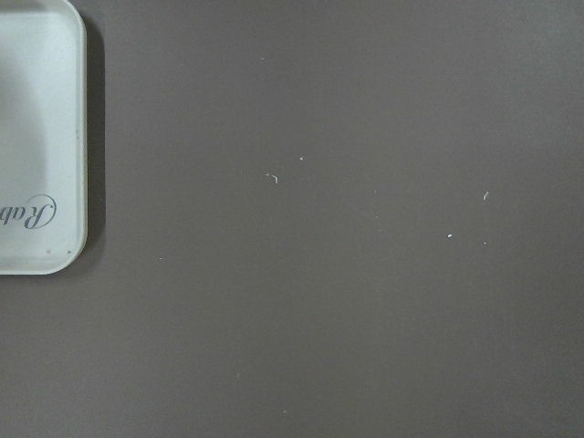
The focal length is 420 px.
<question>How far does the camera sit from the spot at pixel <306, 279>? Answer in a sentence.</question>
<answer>It's 34.5 centimeters away.</answer>
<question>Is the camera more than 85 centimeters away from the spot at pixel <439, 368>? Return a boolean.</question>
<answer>false</answer>
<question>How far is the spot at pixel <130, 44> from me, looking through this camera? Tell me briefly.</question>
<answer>34.3 centimeters.</answer>
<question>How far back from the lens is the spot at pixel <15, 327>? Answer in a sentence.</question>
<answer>The spot at pixel <15, 327> sits about 35.8 centimeters away.</answer>
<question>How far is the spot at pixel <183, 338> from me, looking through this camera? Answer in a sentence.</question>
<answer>The spot at pixel <183, 338> sits about 35.1 centimeters away.</answer>
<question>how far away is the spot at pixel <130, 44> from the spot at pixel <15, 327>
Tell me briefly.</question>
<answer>Approximately 25.6 centimeters.</answer>
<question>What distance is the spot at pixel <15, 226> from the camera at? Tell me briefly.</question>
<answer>About 34.7 centimeters.</answer>
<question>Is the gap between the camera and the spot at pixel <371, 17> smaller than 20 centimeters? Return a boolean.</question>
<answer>false</answer>
